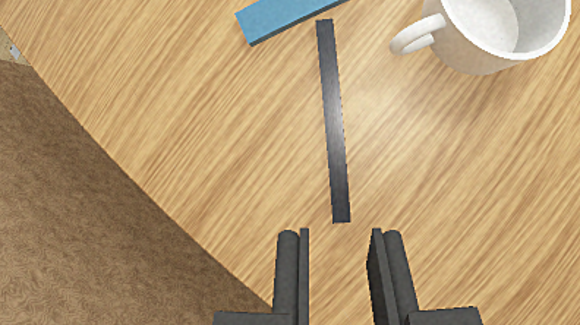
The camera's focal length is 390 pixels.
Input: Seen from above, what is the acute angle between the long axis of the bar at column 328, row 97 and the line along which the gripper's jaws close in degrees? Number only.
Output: 84
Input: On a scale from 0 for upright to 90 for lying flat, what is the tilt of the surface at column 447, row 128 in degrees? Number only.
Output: 90
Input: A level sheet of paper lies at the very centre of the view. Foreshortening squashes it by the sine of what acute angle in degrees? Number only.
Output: 80
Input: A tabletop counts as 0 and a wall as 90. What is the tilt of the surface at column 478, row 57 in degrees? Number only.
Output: 88
